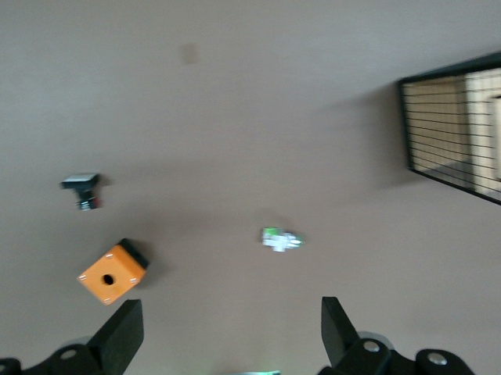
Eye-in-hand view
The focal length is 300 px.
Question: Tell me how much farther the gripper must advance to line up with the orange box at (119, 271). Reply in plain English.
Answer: About 13.2 inches, forward only.

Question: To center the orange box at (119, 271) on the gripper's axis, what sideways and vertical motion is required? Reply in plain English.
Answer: Go 8.5 inches left and 4.1 inches down.

